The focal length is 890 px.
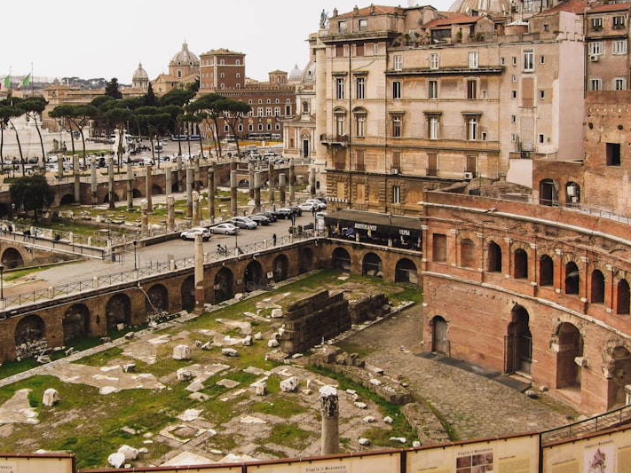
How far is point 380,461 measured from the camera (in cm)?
1788

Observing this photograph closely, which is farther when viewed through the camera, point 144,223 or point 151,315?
point 144,223

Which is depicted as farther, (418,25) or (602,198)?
(418,25)

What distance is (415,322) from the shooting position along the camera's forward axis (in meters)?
46.9

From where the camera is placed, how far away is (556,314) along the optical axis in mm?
36603

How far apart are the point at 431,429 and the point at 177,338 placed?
1591 centimetres

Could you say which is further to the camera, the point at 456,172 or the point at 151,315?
the point at 456,172

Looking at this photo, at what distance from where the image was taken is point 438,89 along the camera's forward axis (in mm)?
55966

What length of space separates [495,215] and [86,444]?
1989cm

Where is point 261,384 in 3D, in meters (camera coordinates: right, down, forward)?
(-2.19, 6.01, 35.70)

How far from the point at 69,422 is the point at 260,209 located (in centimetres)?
4246

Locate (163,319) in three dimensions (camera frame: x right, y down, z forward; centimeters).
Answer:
(-806, 443, 4663)

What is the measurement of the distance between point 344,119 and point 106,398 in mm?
31371

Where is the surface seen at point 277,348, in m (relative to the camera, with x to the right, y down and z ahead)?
(-1.79, 5.25, 41.44)

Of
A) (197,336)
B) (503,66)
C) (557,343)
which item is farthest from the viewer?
(503,66)

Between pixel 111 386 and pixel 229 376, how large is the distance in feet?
16.4

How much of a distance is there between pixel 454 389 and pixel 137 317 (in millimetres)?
17556

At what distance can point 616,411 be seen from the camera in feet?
71.2

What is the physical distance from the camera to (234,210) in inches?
2807

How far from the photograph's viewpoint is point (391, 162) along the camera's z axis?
58.8 m

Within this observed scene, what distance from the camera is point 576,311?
35382 mm

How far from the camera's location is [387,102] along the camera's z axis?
191 feet

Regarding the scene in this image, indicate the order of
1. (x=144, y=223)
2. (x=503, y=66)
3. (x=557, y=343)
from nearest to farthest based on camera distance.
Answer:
(x=557, y=343) → (x=503, y=66) → (x=144, y=223)
